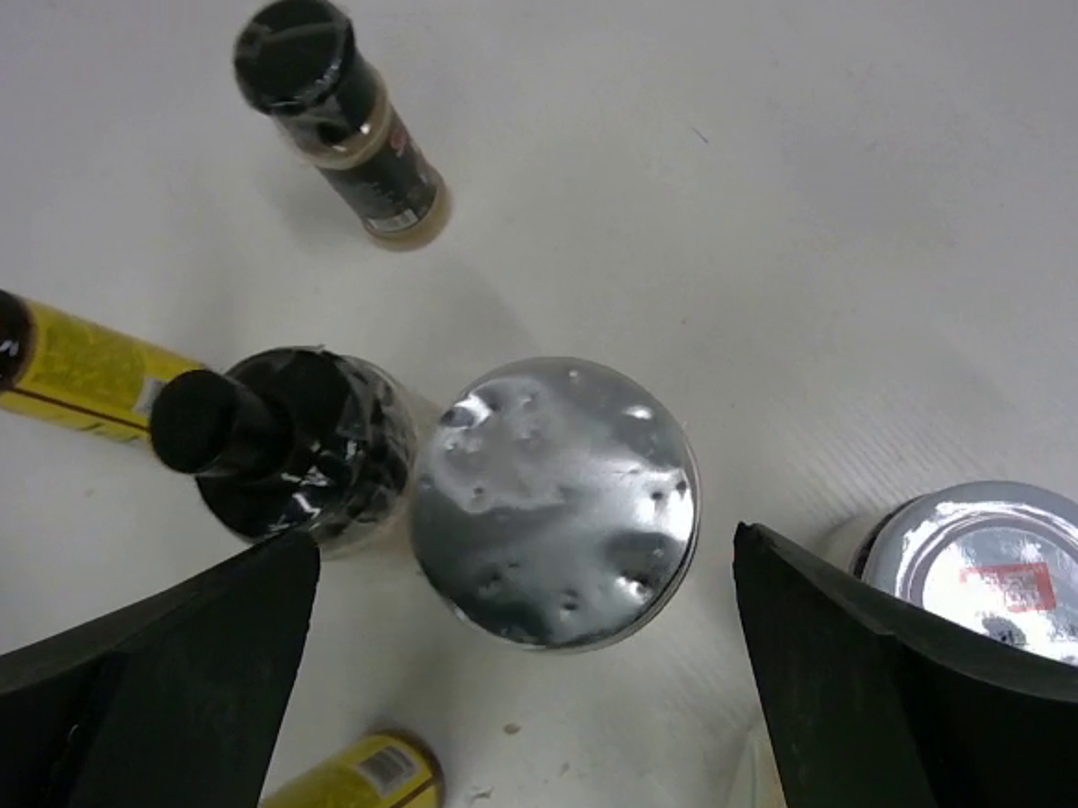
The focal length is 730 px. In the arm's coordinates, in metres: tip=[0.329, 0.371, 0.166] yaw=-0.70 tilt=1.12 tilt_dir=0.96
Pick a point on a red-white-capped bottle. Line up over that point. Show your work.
Red-white-capped bottle: at (1008, 583)
Spot straight below the gripper: (523, 543)
Error right in the image ~ 0.107 m
Error up in the image ~ -0.008 m
Image right, in the arm's axes = (cos(yaw), sin(yaw)) = (cos(-0.70), sin(-0.70)) = (0.765, -0.644)
Image up, in the arm's axes = (-sin(yaw), cos(yaw)) = (0.644, 0.765)
Move = error right * image right + error up * image up = 0.107 * (0.765, -0.644) + (-0.008) * (0.644, 0.765) = (0.077, -0.075) m
Target = tip + move = (0.329, 0.371) + (0.077, -0.075) = (0.406, 0.296) m
Length of the move = sqrt(0.077**2 + (-0.075)**2) = 0.107 m
Lined up before the move (within 0.02 m)? 0.107 >= 0.02, so no
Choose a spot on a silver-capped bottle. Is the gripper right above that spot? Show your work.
Silver-capped bottle: at (555, 501)
Spot straight below the gripper: (523, 543)
Error right in the image ~ 0.009 m
Error up in the image ~ 0.006 m
Image right, in the arm's axes = (cos(yaw), sin(yaw)) = (cos(-0.70), sin(-0.70)) = (0.765, -0.644)
Image up, in the arm's axes = (-sin(yaw), cos(yaw)) = (0.644, 0.765)
Move = error right * image right + error up * image up = 0.009 * (0.765, -0.644) + 0.006 * (0.644, 0.765) = (0.011, -0.001) m
Target = tip + move = (0.329, 0.371) + (0.011, -0.001) = (0.340, 0.370) m
Length of the move = sqrt(0.011**2 + (-0.001)**2) = 0.011 m
Lined up (within 0.02 m)? 0.011 < 0.02, so yes
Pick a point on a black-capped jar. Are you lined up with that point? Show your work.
Black-capped jar: at (296, 465)
Spot straight below the gripper: (523, 543)
Error right in the image ~ -0.062 m
Error up in the image ~ 0.024 m
Image right, in the arm's axes = (cos(yaw), sin(yaw)) = (cos(-0.70), sin(-0.70)) = (0.765, -0.644)
Image up, in the arm's axes = (-sin(yaw), cos(yaw)) = (0.644, 0.765)
Move = error right * image right + error up * image up = -0.062 * (0.765, -0.644) + 0.024 * (0.644, 0.765) = (-0.032, 0.058) m
Target = tip + move = (0.329, 0.371) + (-0.032, 0.058) = (0.297, 0.429) m
Length of the move = sqrt((-0.032)**2 + 0.058**2) = 0.066 m
Lined up (within 0.02 m)? 0.066 >= 0.02, so no
